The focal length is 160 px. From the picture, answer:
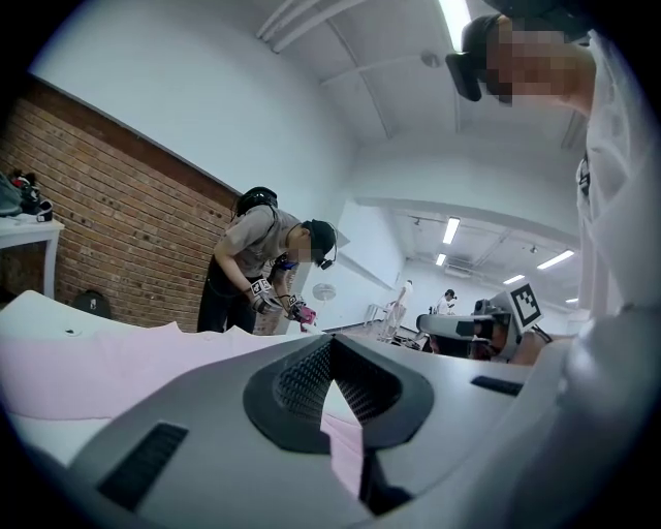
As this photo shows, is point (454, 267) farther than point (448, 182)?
Yes

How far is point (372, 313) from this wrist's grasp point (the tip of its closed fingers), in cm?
503.6

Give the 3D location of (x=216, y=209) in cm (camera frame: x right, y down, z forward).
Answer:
(-89.5, -39.7, 102.4)

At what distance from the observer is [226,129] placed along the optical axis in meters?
0.79

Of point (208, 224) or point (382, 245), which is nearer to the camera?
point (208, 224)

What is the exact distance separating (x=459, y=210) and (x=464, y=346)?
166.1 centimetres

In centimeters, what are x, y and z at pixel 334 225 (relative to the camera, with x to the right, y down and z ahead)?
(3.2, -39.9, 178.0)

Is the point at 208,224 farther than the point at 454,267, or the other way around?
the point at 454,267

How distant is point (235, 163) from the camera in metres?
0.94

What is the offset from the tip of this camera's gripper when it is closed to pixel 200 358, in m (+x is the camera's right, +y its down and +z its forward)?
(-0.325, 0.185, 0.166)

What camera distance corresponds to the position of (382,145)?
6.071 ft

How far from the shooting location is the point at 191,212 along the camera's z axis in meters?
0.88

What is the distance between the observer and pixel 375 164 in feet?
6.00

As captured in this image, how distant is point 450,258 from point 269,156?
5748 millimetres

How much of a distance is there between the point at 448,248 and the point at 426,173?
361.0 centimetres

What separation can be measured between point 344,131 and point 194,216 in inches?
78.44

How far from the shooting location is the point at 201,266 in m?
1.03

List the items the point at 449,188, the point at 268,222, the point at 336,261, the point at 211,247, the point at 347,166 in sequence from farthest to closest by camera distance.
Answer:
1. the point at 336,261
2. the point at 347,166
3. the point at 449,188
4. the point at 211,247
5. the point at 268,222

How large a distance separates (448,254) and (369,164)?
4.31 m

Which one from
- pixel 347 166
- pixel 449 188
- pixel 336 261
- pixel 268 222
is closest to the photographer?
pixel 268 222

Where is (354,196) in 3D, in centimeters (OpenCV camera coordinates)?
(29.6, -80.1, 187.9)

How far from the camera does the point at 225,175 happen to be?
91.4cm

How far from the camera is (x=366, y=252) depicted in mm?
3038

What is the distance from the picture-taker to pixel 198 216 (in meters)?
0.93

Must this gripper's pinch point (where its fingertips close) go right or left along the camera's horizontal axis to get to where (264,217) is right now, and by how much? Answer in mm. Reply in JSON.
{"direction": "left", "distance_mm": 345}

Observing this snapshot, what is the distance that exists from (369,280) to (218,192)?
3.62 meters

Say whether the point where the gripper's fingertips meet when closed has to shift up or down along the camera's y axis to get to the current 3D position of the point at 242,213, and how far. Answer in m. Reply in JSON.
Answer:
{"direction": "up", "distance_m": 0.352}
